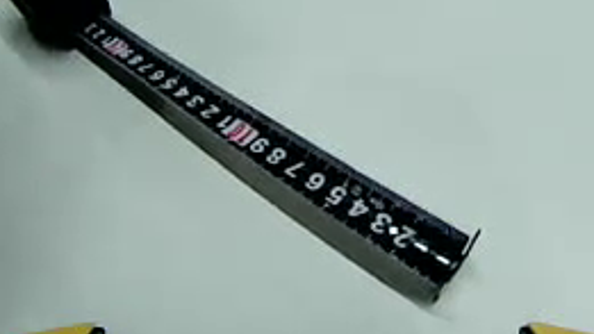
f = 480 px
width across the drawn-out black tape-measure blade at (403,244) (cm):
2.7
